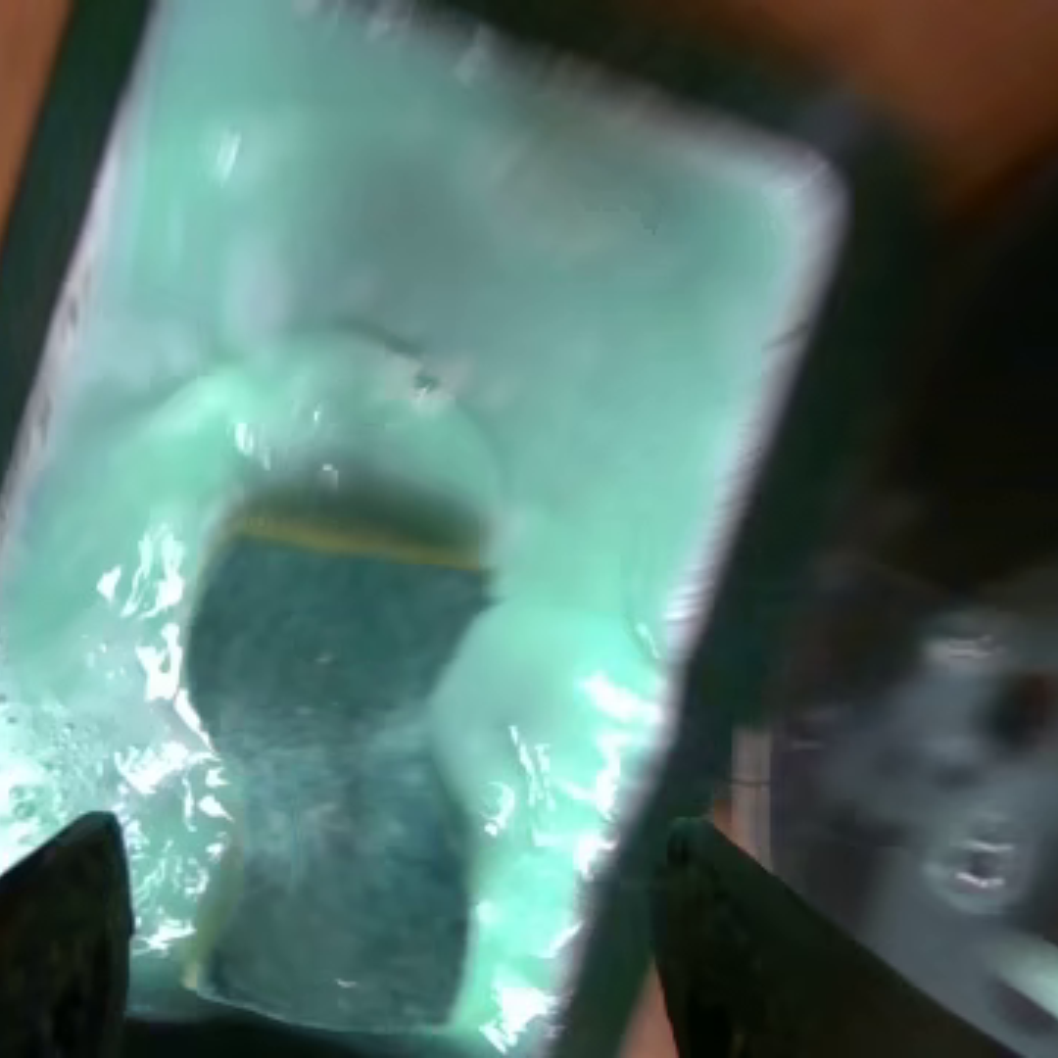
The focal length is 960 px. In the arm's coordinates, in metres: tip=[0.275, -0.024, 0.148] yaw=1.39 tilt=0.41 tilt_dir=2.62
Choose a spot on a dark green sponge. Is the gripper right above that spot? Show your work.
Dark green sponge: at (339, 747)
Spot straight below the gripper: (305, 634)
Gap right in the picture ≈ 0.008 m
Gap up in the picture ≈ -0.028 m
Picture right, in the arm's axes = (cos(yaw), sin(yaw)) = (cos(1.39), sin(1.39)) = (0.180, 0.984)
Picture up, in the arm's axes = (-sin(yaw), cos(yaw)) = (-0.984, 0.180)
Move = gap right × picture right + gap up × picture up = 0.008 × (0.180, 0.984) + (-0.028) × (-0.984, 0.180) = (0.029, 0.003) m
Target = tip + move = (0.275, -0.024) + (0.029, 0.003) = (0.304, -0.021) m
Distance to move = √(0.029² + 0.003²) = 0.029 m
Lined up (within 0.02 m)? 0.029 ≥ 0.02, so no
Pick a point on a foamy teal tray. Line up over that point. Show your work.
Foamy teal tray: at (22, 374)
Spot straight below the gripper: (305, 634)
Gap right in the picture ≈ -0.066 m
Gap up in the picture ≈ 0.061 m
Picture right, in the arm's axes = (cos(yaw), sin(yaw)) = (cos(1.39), sin(1.39)) = (0.180, 0.984)
Picture up, in the arm's axes = (-sin(yaw), cos(yaw)) = (-0.984, 0.180)
Move = gap right × picture right + gap up × picture up = -0.066 × (0.180, 0.984) + 0.061 × (-0.984, 0.180) = (-0.072, -0.054) m
Target = tip + move = (0.275, -0.024) + (-0.072, -0.054) = (0.203, -0.078) m
Distance to move = √((-0.072)² + (-0.054)²) = 0.090 m
Lined up already (within 0.02 m)? 0.090 ≥ 0.02, so no
